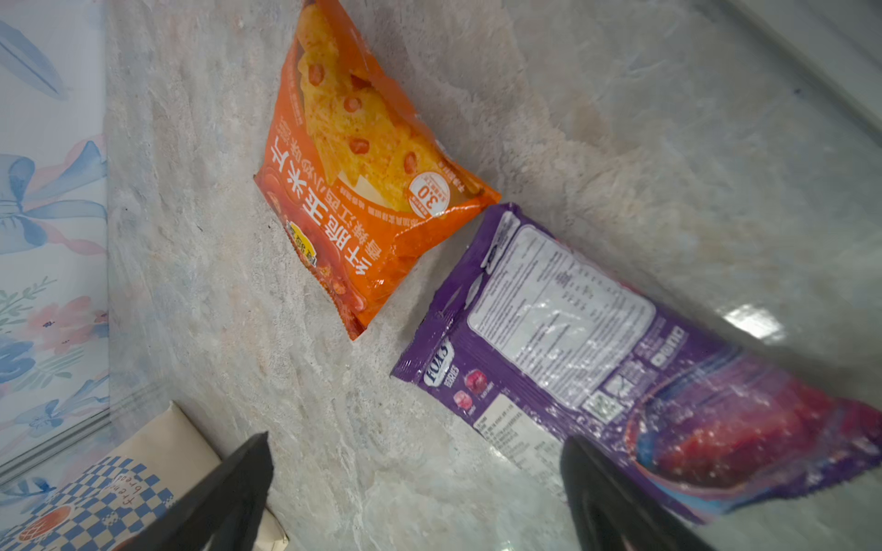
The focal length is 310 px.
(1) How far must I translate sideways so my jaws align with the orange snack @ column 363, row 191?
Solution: 3.0 cm left.
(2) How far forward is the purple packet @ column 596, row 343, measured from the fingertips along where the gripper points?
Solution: Approximately 4.1 cm.
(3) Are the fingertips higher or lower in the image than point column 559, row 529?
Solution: Higher.
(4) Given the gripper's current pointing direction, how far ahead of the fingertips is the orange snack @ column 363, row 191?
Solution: Approximately 8.9 cm.
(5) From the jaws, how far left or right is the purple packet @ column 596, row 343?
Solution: 7.2 cm right.
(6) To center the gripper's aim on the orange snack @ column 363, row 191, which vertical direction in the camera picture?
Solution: Up.
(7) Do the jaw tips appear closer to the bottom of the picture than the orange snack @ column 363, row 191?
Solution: Yes.
